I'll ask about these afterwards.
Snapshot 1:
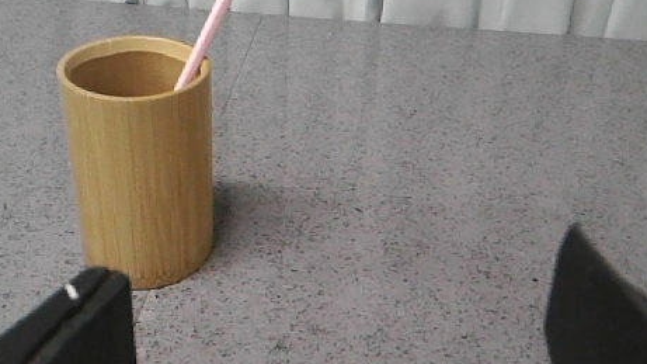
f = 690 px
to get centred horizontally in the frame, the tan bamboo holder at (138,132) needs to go right.
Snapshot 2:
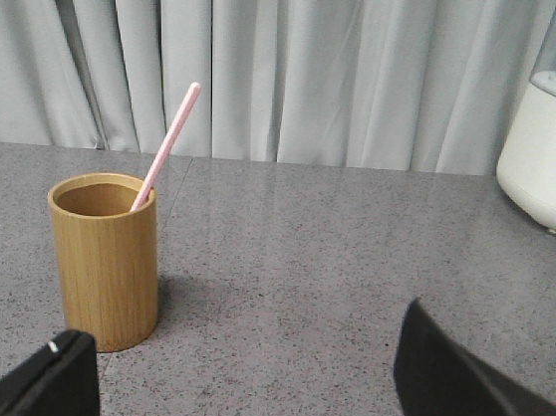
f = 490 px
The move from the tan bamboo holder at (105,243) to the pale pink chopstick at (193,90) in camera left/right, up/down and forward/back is 6.5 centimetres right, 11.7 centimetres up and 1.0 centimetres forward.
